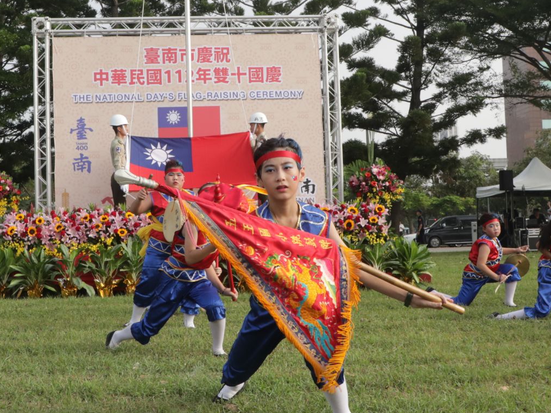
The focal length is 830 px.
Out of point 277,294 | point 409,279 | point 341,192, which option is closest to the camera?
point 277,294

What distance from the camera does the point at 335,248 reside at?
3.94 m

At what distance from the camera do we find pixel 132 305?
9706mm

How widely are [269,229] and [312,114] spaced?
12406 millimetres

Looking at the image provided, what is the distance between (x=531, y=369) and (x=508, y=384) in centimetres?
53

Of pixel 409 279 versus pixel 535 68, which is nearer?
pixel 409 279

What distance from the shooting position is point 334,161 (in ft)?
53.9

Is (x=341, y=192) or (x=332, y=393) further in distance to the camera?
(x=341, y=192)

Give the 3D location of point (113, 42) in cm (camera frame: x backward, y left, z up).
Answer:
(-1562, 312, 315)

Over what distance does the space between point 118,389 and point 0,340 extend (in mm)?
2626

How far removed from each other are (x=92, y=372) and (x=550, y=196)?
3886cm

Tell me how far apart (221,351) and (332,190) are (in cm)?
1021

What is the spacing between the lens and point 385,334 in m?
7.41

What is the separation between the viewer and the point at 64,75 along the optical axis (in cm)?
1539

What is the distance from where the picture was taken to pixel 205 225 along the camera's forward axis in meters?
3.91

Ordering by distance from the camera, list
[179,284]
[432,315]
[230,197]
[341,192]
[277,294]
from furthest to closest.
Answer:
[341,192]
[432,315]
[179,284]
[230,197]
[277,294]

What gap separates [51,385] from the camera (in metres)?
5.02

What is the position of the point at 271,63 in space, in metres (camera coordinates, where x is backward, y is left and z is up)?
(-16.01, 0.09, 2.78)

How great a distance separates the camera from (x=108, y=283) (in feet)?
38.1

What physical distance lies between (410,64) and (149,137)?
14.6 m

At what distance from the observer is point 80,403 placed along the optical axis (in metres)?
4.55

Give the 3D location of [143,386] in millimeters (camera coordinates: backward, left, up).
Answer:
(-4972, 796, -1079)
